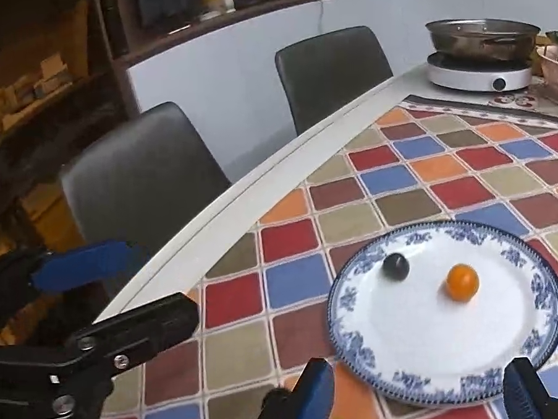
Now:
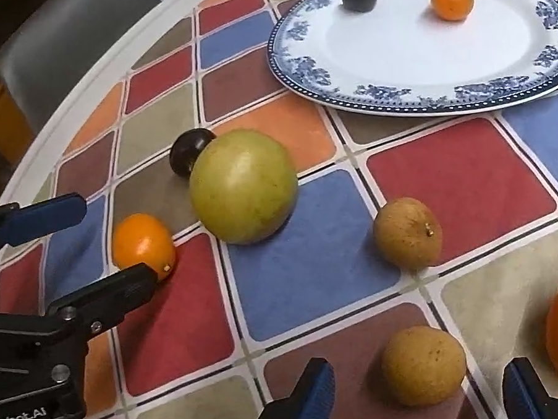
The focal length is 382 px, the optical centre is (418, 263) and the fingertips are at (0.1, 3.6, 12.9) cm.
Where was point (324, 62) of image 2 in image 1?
[370, 340]
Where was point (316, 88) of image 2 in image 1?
[365, 370]
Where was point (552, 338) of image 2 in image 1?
out of view
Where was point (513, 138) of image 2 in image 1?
[496, 418]
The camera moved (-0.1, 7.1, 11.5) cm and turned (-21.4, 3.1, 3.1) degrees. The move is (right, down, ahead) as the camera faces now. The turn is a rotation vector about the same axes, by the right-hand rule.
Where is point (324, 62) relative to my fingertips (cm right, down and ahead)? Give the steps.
Match in image 1: (370, 340)
Lens distortion: too large to triangulate
Depth ≈ 21.0 cm
Right of the camera ≈ -5.9 cm
Down from the camera ≈ -12.6 cm
Offset = (right, down, depth) − fingertips = (-5.9, -12.6, 21.0) − (0.1, 3.6, 12.9) = (-6.0, -16.2, 8.1) cm
Between the fingers? no
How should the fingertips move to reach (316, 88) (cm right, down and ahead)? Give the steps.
Match in image 1: (365, 370)
Lens distortion: too large to triangulate
Depth ≈ 19.0 cm
Right of the camera ≈ -5.7 cm
Down from the camera ≈ -9.7 cm
Offset = (right, down, depth) − fingertips = (-5.7, -9.7, 19.0) − (0.1, 3.6, 12.9) = (-5.8, -13.3, 6.1) cm
Between the fingers? no
